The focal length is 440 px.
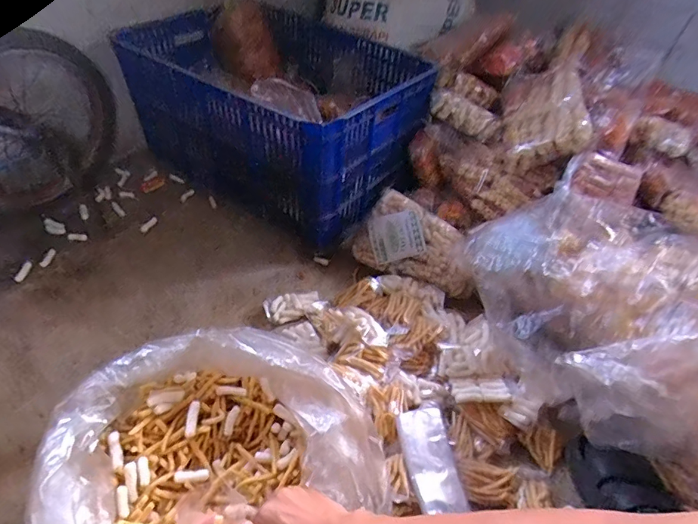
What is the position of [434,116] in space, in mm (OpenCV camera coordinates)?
(184, -310, 934)

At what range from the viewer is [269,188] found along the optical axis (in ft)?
2.846

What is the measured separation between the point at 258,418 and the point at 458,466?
0.984 ft

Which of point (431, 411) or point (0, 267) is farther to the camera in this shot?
point (0, 267)

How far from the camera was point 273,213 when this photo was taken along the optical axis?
0.903 metres

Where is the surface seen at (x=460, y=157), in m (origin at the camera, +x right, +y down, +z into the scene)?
(0.241, -0.224, 0.939)

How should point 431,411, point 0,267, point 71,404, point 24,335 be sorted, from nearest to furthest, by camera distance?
point 71,404 < point 431,411 < point 24,335 < point 0,267

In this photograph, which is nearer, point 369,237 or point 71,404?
point 71,404

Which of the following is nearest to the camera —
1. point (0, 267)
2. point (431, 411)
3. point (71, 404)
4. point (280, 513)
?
point (280, 513)

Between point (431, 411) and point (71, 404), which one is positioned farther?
point (431, 411)

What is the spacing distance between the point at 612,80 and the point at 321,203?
23.92 inches

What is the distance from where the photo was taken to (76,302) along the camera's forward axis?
80.5cm

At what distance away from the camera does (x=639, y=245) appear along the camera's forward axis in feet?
2.285

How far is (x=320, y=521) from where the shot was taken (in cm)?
43.9

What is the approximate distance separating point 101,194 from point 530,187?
0.925m

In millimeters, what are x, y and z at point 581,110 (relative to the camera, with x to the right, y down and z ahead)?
(445, -289, 829)

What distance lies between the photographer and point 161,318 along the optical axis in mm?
790

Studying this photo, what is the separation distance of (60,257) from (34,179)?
16.4cm

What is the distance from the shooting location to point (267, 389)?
0.610 metres

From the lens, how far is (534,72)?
1024mm

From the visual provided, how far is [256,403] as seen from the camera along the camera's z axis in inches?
23.75

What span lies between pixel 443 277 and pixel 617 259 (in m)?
0.292

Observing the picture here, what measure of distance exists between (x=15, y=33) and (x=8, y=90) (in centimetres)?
10.1
